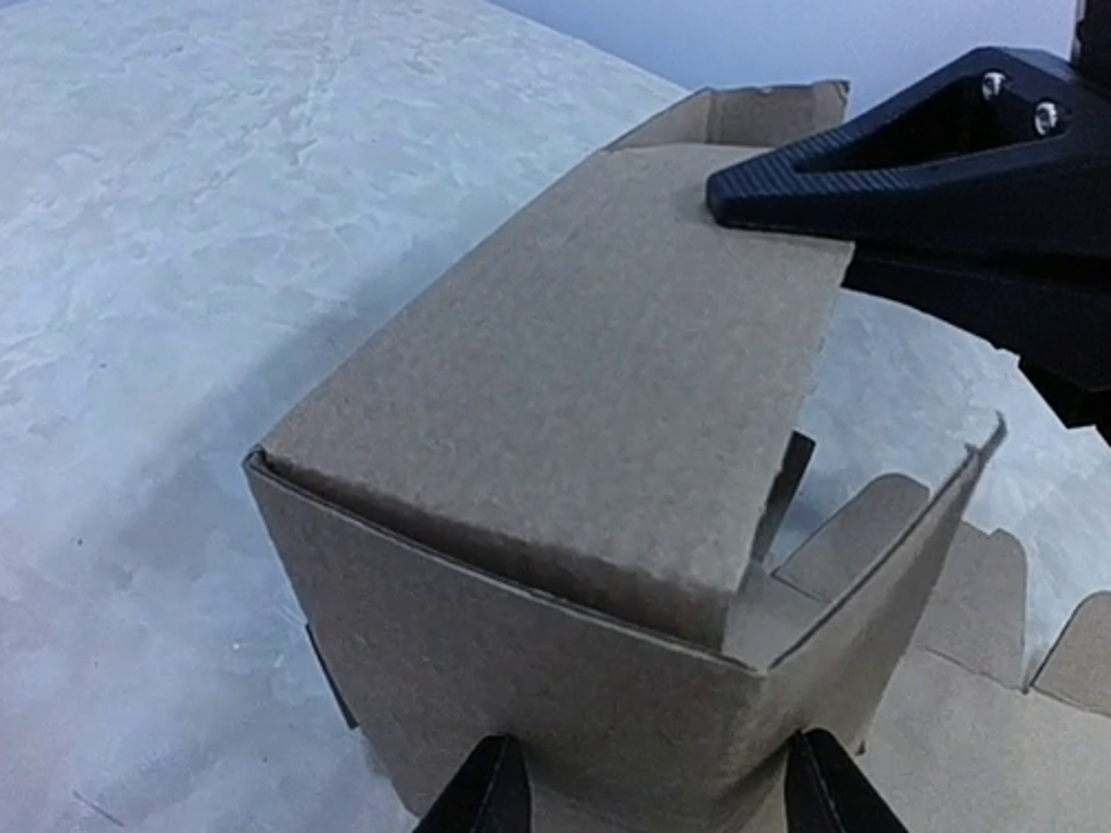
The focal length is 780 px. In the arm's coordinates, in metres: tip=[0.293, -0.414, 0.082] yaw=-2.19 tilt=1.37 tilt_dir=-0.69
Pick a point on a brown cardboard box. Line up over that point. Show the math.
Brown cardboard box: pixel (513, 504)
Going straight down, the gripper lands at: (637, 783)
Error right in the image ≈ -0.027 m
Error up in the image ≈ 0.012 m
Image right, in the arm's axes = (cos(yaw), sin(yaw)) = (cos(-2.19), sin(-2.19)) = (-0.580, -0.814)
Image up, in the arm's axes = (-sin(yaw), cos(yaw)) = (0.814, -0.580)
Move = error right · image right + error up · image up = -0.027 · (-0.580, -0.814) + 0.012 · (0.814, -0.580) = (0.025, 0.015) m
New position = tip + move = (0.293, -0.414) + (0.025, 0.015) = (0.318, -0.399) m
Distance to move = √(0.025² + 0.015²) = 0.029 m
Lined up before moving (within 0.02 m)? 0.029 ≥ 0.02, so no
